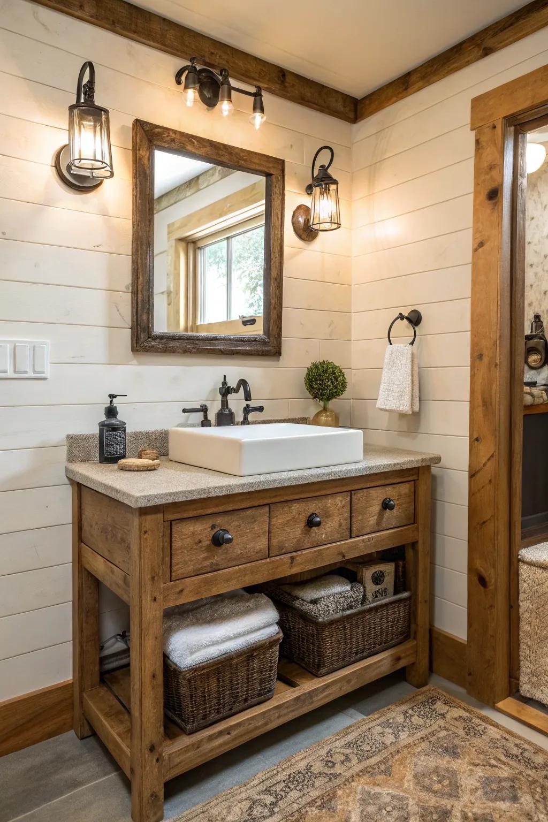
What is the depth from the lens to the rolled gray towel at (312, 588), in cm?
196.4
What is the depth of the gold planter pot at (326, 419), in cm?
230.9
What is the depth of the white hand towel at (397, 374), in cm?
218.2
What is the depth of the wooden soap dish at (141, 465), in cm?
165.9
